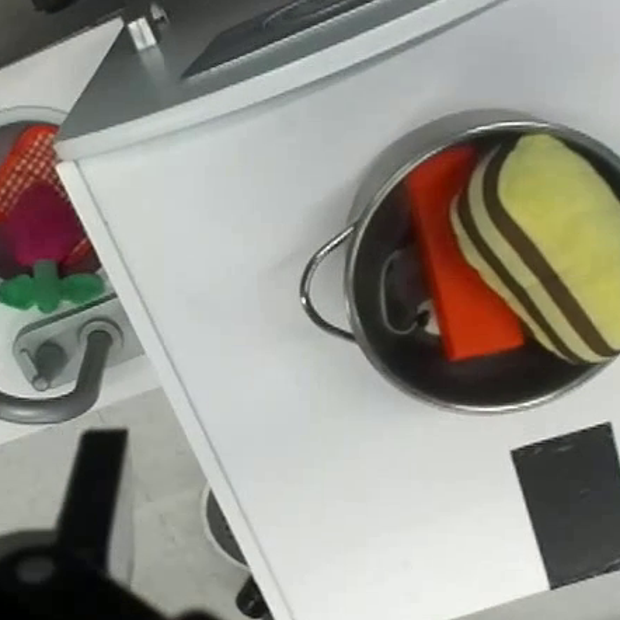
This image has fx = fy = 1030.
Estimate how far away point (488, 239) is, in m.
0.381
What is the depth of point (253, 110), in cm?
44.0
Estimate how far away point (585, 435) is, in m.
0.505
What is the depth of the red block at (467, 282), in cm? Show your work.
Actual span ~ 8.5 cm
Edge pixels: (434, 156), (487, 355)
Apparent span = sqrt((487 - 434)**2 + (355 - 156)**2) = 206 px
Distance = focal length * actual span / apparent span = 1030 * 8.5 / 206 = 42.5 cm
